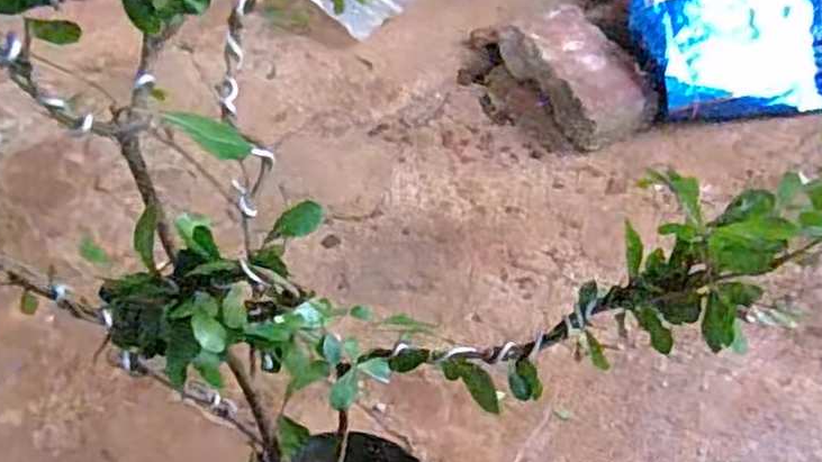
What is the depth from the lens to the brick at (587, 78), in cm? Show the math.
Edge pixels: (530, 20), (633, 137)
True span across the view ≈ 18.7 cm
Apparent span = √((633 − 530)² + (137 − 20)²) = 156 px
Focal length ≈ 800 px
Distance = focal length × true span ÷ apparent span = 800 × 18.7 ÷ 156 = 95.9 cm
